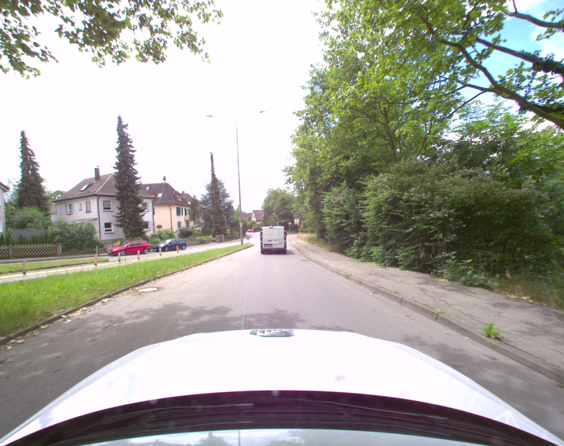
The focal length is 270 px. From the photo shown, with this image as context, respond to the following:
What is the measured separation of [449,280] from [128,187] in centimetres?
3661

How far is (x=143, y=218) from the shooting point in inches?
1491

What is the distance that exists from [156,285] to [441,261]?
8076 millimetres

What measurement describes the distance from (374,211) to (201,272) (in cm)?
689

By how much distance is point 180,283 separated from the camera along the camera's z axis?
7.55 meters

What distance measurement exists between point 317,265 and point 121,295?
7.91 metres

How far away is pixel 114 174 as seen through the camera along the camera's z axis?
3267 cm

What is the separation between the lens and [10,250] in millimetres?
22410

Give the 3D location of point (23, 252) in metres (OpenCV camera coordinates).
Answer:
(-23.62, 2.65, 23.22)

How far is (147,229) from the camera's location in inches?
1531

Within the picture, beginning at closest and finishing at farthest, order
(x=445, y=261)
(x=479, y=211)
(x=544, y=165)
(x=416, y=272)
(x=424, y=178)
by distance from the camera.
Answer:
(x=479, y=211), (x=445, y=261), (x=416, y=272), (x=424, y=178), (x=544, y=165)

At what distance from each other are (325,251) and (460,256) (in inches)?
428

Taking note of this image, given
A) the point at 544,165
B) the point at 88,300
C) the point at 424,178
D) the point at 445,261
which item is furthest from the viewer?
the point at 544,165

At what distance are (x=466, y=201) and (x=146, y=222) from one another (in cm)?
4187

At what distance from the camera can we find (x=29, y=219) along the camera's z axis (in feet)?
93.0

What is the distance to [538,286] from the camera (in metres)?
5.21

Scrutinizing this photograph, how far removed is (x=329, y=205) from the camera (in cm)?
1749

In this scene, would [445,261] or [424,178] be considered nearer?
[445,261]

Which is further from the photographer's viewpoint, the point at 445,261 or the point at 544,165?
the point at 544,165

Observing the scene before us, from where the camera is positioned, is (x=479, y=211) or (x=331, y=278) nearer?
(x=479, y=211)

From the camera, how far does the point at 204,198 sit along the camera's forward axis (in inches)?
2518

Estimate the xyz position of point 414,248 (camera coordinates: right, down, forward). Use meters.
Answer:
(4.39, 0.84, 9.20)

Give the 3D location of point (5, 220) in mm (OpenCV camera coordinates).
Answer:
(-31844, -310, 29318)
